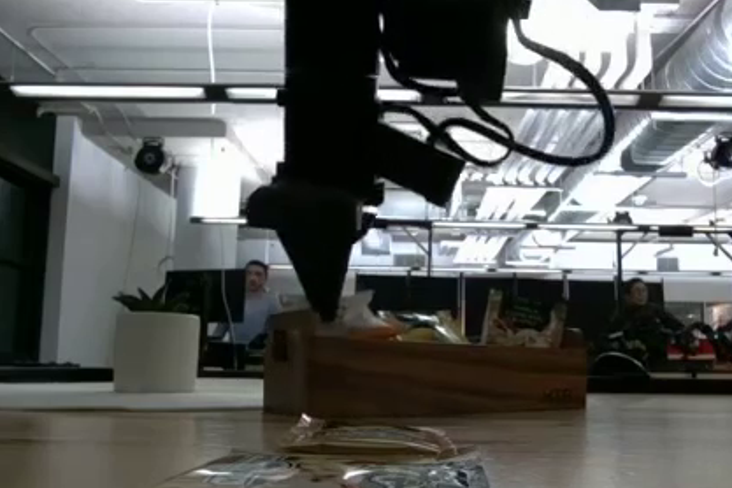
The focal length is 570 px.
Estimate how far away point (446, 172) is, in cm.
34.1
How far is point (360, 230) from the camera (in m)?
0.29
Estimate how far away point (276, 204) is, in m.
0.28
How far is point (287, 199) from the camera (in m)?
0.28
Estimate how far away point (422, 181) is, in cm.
34.2
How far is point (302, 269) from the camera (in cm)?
37.0
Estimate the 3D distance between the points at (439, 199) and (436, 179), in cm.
1.2
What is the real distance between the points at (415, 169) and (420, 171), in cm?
0.3
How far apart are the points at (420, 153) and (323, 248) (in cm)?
8.6
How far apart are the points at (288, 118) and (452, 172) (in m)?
0.10
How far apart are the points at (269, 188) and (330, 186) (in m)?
0.03
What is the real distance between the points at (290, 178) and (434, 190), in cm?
9.7
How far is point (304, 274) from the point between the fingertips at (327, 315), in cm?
3.6
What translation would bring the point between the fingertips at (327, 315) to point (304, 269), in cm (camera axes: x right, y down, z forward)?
-1.2, -3.0, -2.4
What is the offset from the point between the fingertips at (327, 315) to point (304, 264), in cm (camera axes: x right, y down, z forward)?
-1.1, -3.3, -2.6
